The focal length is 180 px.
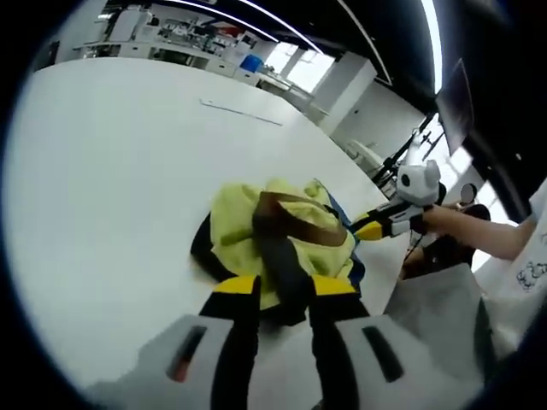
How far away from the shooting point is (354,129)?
183.92 inches

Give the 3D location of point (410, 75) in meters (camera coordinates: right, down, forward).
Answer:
(2.901, -2.801, 2.514)

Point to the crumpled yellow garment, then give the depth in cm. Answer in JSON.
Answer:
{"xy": [278, 235], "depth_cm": 15.1}

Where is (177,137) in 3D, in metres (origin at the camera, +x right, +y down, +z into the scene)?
(-0.169, -0.102, 0.244)

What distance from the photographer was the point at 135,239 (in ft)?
0.383

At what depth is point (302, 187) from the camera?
344mm

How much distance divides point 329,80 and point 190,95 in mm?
4613

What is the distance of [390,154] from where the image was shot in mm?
4111

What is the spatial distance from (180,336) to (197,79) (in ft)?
2.621

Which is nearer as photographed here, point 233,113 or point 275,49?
point 233,113

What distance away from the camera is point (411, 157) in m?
0.772

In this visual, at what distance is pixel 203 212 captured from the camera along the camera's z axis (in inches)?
7.22

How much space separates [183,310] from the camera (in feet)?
0.343

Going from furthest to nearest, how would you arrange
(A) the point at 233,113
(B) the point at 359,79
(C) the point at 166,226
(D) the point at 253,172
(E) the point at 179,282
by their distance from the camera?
(B) the point at 359,79, (A) the point at 233,113, (D) the point at 253,172, (C) the point at 166,226, (E) the point at 179,282

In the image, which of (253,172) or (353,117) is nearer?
(253,172)

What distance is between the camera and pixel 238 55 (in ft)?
5.823

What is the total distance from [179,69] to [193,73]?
0.080 metres

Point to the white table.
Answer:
(111, 171)

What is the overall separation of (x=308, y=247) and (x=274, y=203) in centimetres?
5.0
